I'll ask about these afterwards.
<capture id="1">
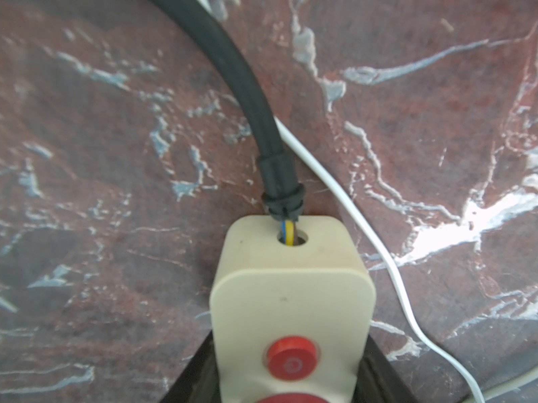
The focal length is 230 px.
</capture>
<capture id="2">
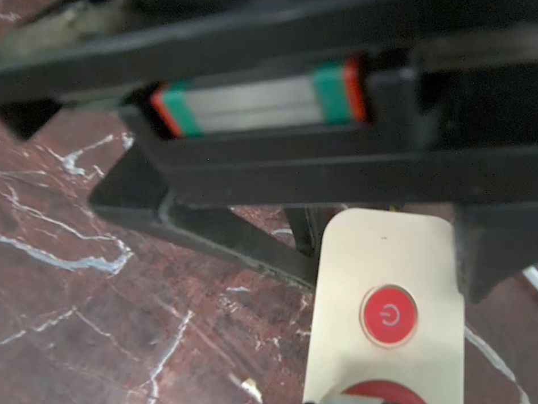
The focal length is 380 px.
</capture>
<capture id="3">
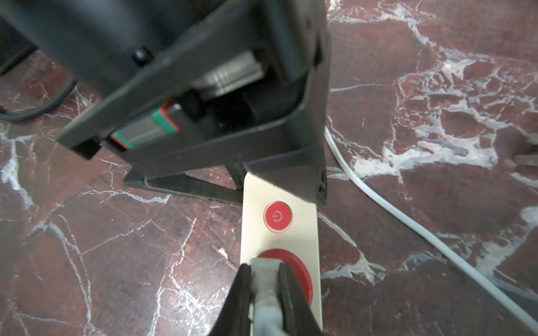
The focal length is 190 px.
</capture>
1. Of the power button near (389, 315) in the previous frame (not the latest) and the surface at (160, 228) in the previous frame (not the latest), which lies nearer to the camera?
The surface at (160, 228) in the previous frame (not the latest)
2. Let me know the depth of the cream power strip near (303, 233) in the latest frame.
11.0cm
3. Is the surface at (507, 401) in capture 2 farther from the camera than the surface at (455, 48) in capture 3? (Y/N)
N
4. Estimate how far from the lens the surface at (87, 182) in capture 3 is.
18.0cm
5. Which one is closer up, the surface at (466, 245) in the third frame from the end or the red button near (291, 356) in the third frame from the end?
The red button near (291, 356) in the third frame from the end
